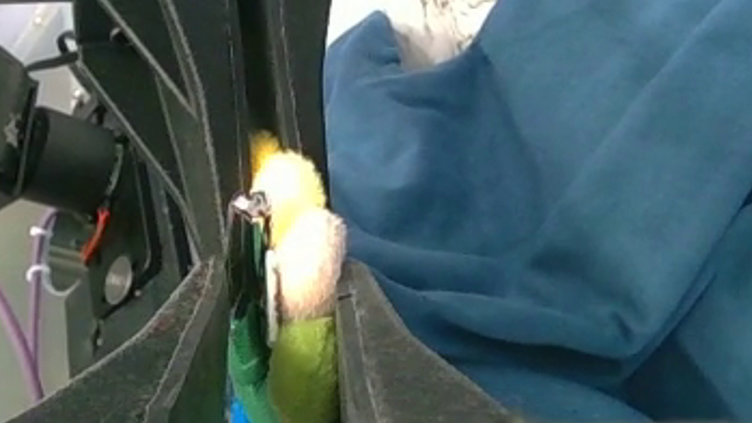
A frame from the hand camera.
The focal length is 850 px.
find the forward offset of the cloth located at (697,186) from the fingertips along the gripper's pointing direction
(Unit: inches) approx. 2.8 in
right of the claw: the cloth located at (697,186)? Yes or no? yes
